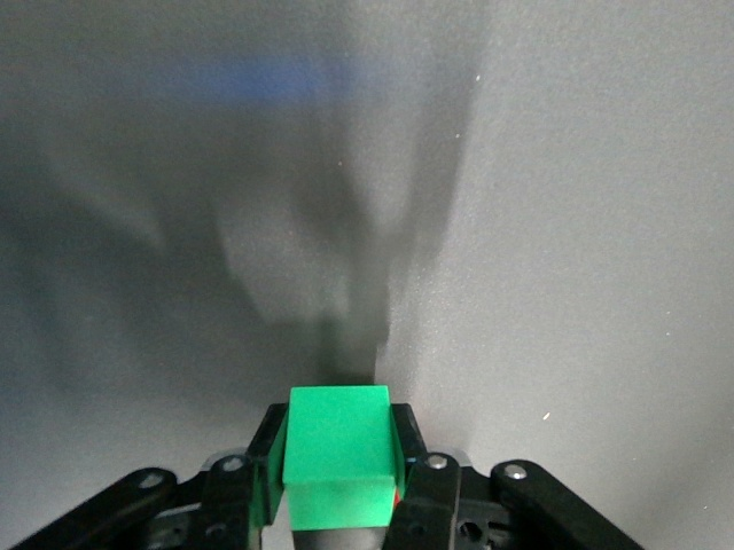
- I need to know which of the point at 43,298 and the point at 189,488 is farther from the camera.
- The point at 43,298.
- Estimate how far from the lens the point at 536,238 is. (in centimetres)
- Approximately 15 cm.
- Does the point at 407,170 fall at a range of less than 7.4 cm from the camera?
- No.
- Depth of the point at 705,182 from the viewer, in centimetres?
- Approximately 14 cm.
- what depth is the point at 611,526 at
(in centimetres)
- Approximately 9 cm.
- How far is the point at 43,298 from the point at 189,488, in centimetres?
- Approximately 8 cm.
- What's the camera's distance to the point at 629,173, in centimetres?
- Approximately 13 cm.
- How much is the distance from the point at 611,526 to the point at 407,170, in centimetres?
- Approximately 10 cm.
